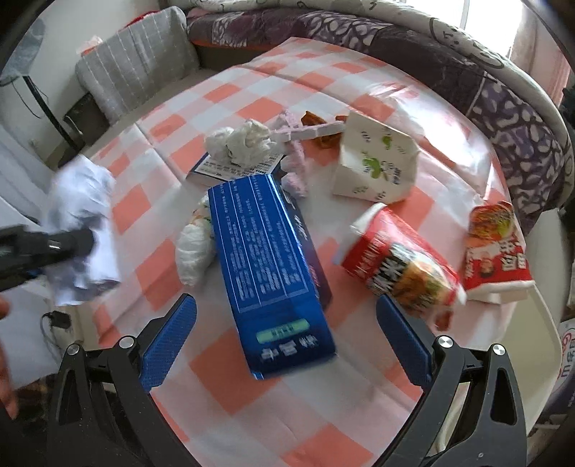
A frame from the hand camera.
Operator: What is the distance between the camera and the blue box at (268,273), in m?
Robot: Approximately 0.144 meters.
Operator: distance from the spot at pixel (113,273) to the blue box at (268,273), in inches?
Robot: Approximately 4.4 inches.
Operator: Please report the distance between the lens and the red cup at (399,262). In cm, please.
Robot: Approximately 13.1 centimeters.
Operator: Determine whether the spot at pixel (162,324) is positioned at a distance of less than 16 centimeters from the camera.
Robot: Yes.
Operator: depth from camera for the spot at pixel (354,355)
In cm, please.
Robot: Approximately 14.9 centimeters.
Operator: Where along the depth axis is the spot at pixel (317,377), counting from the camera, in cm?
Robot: Approximately 14.4 centimeters.
